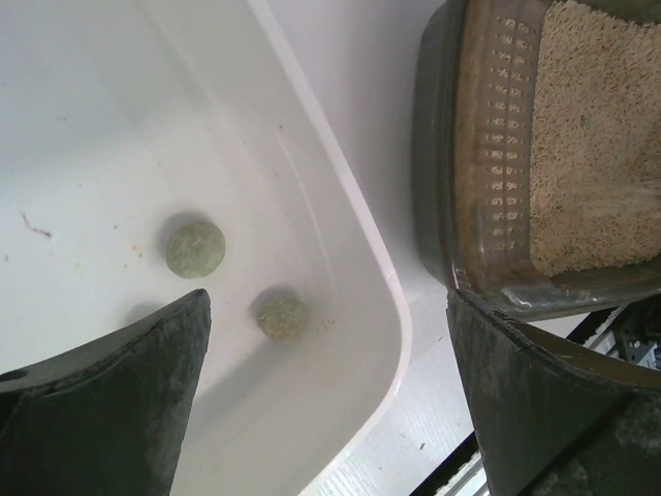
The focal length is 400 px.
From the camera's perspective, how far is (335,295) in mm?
275

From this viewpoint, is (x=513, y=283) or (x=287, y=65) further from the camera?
(x=513, y=283)

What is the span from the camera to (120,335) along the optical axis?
10.0 centimetres

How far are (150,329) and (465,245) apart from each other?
0.202 metres

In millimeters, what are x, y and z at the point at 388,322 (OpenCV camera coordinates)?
(32, 44, 237)

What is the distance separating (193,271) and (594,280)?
0.299m

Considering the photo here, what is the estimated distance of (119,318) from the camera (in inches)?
9.19

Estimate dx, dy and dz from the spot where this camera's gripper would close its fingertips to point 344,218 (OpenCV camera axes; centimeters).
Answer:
(0.8, -3.5, 6.7)

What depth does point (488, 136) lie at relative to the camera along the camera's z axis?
0.250 m

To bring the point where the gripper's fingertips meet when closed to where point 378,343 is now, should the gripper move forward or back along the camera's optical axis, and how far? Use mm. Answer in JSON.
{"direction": "forward", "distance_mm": 98}

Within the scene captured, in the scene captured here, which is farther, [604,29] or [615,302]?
[604,29]

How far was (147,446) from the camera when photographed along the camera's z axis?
98 mm

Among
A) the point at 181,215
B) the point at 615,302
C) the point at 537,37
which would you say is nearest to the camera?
the point at 181,215

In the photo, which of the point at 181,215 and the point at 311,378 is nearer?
the point at 181,215

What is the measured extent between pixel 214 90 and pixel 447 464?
0.373 metres

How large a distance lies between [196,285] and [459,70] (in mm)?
207

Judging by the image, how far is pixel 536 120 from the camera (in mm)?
350

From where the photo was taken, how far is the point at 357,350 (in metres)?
0.260

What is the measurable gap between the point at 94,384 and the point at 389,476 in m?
0.332

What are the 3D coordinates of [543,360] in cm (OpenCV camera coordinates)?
(4.3, 2.3, 8.2)

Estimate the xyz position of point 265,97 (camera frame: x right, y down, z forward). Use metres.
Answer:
(-0.035, -0.078, 0.208)

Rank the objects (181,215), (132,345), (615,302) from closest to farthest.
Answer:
(132,345) → (181,215) → (615,302)

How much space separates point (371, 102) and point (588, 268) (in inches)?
11.21

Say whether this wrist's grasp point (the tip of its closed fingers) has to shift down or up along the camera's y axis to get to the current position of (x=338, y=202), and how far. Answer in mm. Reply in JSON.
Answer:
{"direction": "up", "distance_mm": 43}

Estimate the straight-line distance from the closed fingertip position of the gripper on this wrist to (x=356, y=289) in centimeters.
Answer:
10.3

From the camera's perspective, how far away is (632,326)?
472 millimetres

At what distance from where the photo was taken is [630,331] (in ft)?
1.548
